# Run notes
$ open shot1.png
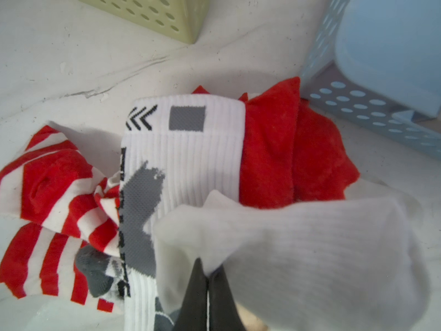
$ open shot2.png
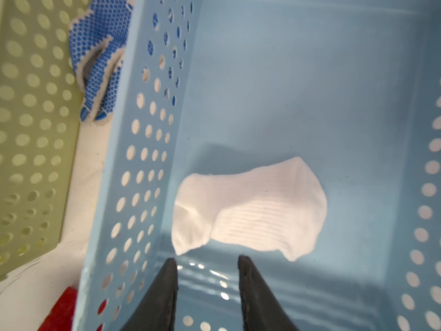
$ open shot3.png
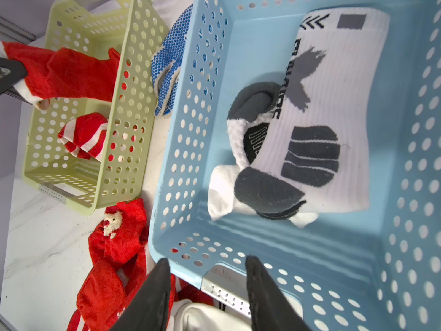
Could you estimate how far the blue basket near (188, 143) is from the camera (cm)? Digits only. 21.0
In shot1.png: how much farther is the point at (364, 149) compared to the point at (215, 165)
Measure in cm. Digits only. 9.2
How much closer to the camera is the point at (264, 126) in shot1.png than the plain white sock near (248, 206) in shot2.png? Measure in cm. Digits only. 3.4
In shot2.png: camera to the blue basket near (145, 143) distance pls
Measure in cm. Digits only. 12.1
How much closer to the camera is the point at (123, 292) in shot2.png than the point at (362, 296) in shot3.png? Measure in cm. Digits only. 5.4
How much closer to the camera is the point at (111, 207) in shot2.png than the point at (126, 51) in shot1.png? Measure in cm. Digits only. 8.4
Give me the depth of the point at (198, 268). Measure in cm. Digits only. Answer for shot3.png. 17.3
